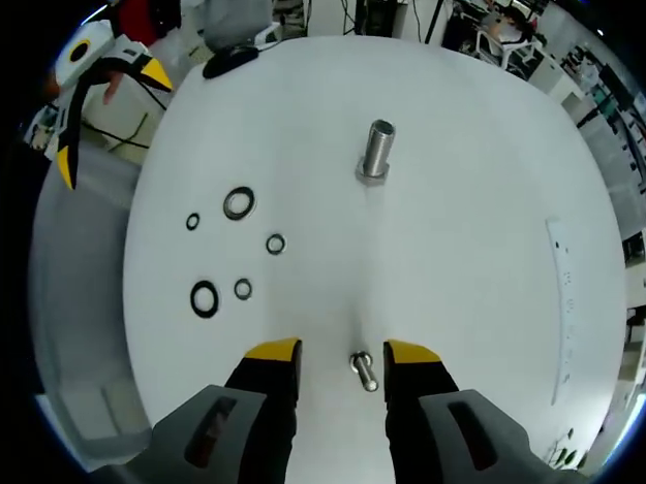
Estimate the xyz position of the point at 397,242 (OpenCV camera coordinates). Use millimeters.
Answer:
(65, 0, 183)

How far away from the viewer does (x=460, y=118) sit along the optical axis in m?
0.226

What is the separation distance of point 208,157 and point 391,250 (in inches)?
8.80

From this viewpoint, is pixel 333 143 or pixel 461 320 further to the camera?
pixel 333 143

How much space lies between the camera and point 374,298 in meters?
0.172

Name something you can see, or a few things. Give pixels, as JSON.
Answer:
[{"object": "small upright bolt", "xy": [362, 368]}]

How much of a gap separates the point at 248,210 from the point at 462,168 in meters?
0.233

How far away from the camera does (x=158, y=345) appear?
165 mm

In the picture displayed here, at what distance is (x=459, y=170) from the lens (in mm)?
202

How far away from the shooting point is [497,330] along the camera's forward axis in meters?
0.155

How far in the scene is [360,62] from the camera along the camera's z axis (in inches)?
10.31

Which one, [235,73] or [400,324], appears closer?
[400,324]

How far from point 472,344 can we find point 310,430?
6.68 inches

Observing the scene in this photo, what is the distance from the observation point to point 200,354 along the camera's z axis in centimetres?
16.3

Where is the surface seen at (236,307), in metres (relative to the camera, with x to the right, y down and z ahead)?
(-0.076, 0.056, 0.174)

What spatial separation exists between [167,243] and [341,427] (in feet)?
0.817

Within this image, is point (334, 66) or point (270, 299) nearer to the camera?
point (270, 299)

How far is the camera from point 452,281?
0.172 meters
